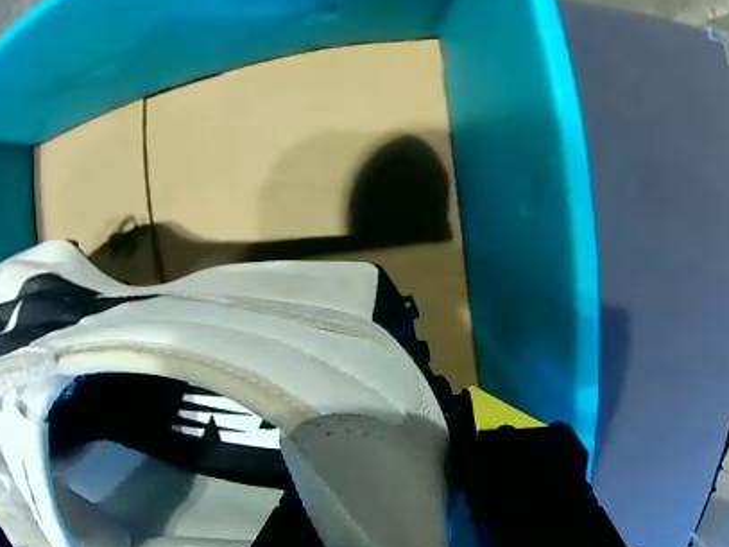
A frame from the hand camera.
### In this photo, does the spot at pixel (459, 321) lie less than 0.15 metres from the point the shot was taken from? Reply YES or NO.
NO

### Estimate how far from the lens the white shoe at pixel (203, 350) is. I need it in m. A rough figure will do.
roughly 0.08 metres

